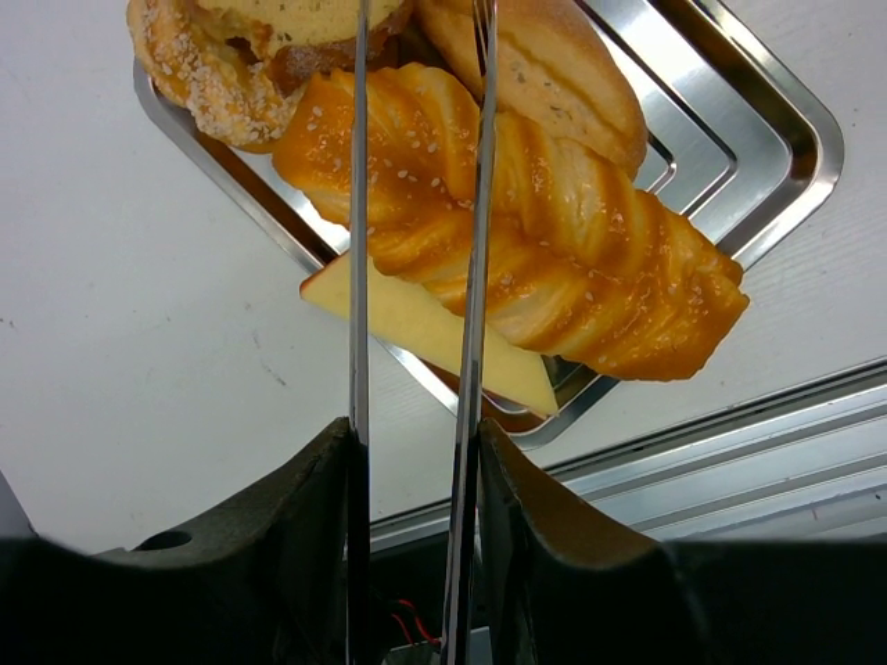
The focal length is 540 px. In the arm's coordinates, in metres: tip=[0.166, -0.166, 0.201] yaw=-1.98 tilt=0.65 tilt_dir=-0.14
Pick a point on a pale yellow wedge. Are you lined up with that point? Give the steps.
Pale yellow wedge: at (416, 326)
Spot straight below the gripper: (484, 330)
Gap right in the image ≈ -0.035 m
Gap up in the image ≈ 0.000 m
Image right, in the arm's axes = (cos(yaw), sin(yaw)) = (cos(-1.98), sin(-1.98)) = (-0.398, -0.917)
Image up, in the arm's axes = (-sin(yaw), cos(yaw)) = (0.917, -0.398)
Move = gap right × image right + gap up × image up = -0.035 × (-0.398, -0.917) + 0.000 × (0.917, -0.398) = (0.014, 0.032) m
Goal = tip + move = (0.166, -0.166) + (0.014, 0.032) = (0.180, -0.134) m
Length of the move = √(0.014² + 0.032²) = 0.035 m
Lined up (within 0.02 m)? 0.035 ≥ 0.02, so no
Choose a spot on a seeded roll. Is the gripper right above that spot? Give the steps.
Seeded roll: at (208, 69)
Spot straight below the gripper: (484, 330)
Gap right in the image ≈ -0.127 m
Gap up in the image ≈ 0.122 m
Image right, in the arm's axes = (cos(yaw), sin(yaw)) = (cos(-1.98), sin(-1.98)) = (-0.398, -0.917)
Image up, in the arm's axes = (-sin(yaw), cos(yaw)) = (0.917, -0.398)
Move = gap right × image right + gap up × image up = -0.127 × (-0.398, -0.917) + 0.122 × (0.917, -0.398) = (0.162, 0.068) m
Goal = tip + move = (0.166, -0.166) + (0.162, 0.068) = (0.328, -0.098) m
Length of the move = √(0.162² + 0.068²) = 0.176 m
Lined up (within 0.02 m)? 0.176 ≥ 0.02, so no
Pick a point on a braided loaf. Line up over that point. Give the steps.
Braided loaf: at (555, 236)
Spot straight below the gripper: (484, 330)
Gap right in the image ≈ 0.034 m
Gap up in the image ≈ 0.048 m
Image right, in the arm's axes = (cos(yaw), sin(yaw)) = (cos(-1.98), sin(-1.98)) = (-0.398, -0.917)
Image up, in the arm's axes = (-sin(yaw), cos(yaw)) = (0.917, -0.398)
Move = gap right × image right + gap up × image up = 0.034 × (-0.398, -0.917) + 0.048 × (0.917, -0.398) = (0.030, -0.050) m
Goal = tip + move = (0.166, -0.166) + (0.030, -0.050) = (0.196, -0.216) m
Length of the move = √(0.030² + (-0.050)²) = 0.058 m
Lined up before the move (within 0.02 m)? 0.058 ≥ 0.02, so no
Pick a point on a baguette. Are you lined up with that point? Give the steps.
Baguette: at (555, 69)
Spot straight below the gripper: (484, 330)
Gap right in the image ≈ 0.030 m
Gap up in the image ≈ 0.124 m
Image right, in the arm's axes = (cos(yaw), sin(yaw)) = (cos(-1.98), sin(-1.98)) = (-0.398, -0.917)
Image up, in the arm's axes = (-sin(yaw), cos(yaw)) = (0.917, -0.398)
Move = gap right × image right + gap up × image up = 0.030 × (-0.398, -0.917) + 0.124 × (0.917, -0.398) = (0.102, -0.077) m
Goal = tip + move = (0.166, -0.166) + (0.102, -0.077) = (0.268, -0.243) m
Length of the move = √(0.102² + (-0.077)²) = 0.128 m
Lined up (within 0.02 m)? 0.128 ≥ 0.02, so no
